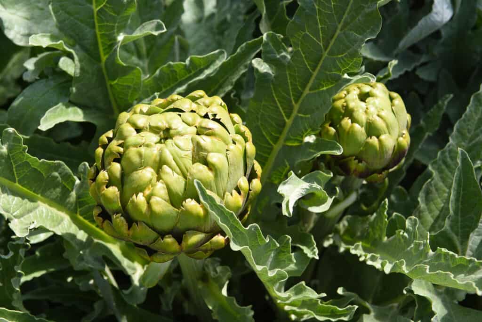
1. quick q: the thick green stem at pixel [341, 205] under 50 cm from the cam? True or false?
false
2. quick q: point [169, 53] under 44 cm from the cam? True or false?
false
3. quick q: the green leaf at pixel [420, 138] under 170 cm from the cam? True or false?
true
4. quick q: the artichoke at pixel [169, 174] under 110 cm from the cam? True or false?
true
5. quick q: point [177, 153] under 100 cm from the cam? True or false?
true
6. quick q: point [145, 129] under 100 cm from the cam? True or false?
true
